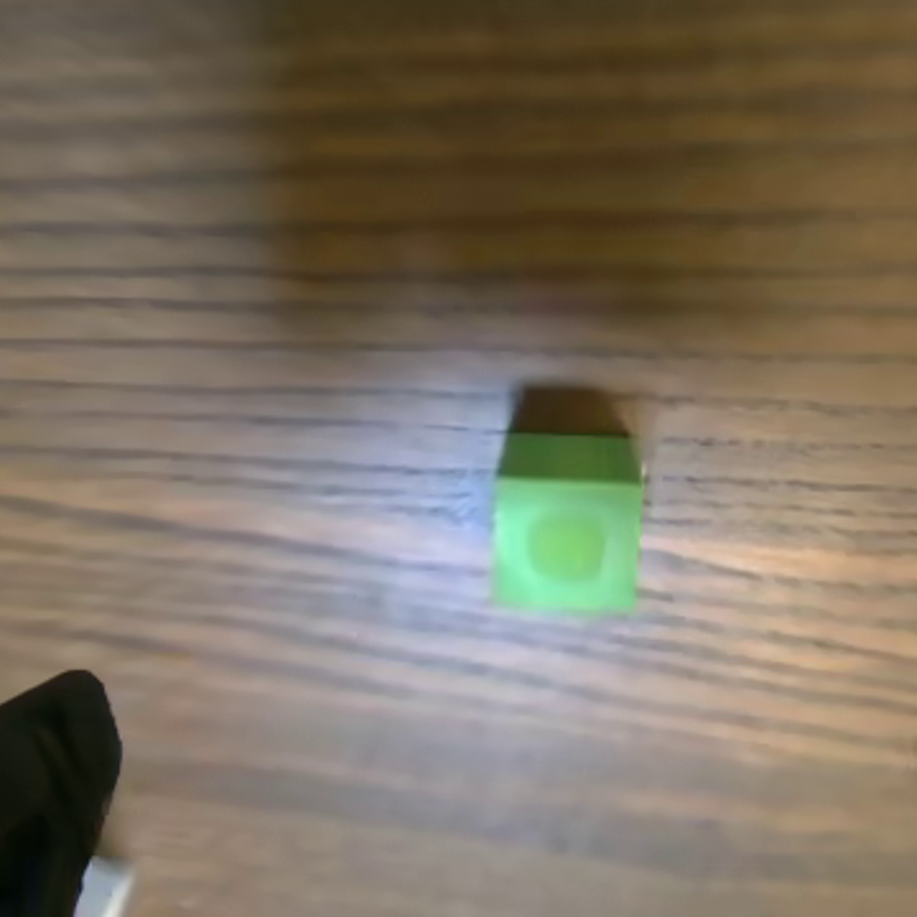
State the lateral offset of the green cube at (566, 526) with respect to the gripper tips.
Right 0.8 centimeters.
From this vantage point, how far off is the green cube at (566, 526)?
14.9 centimeters.
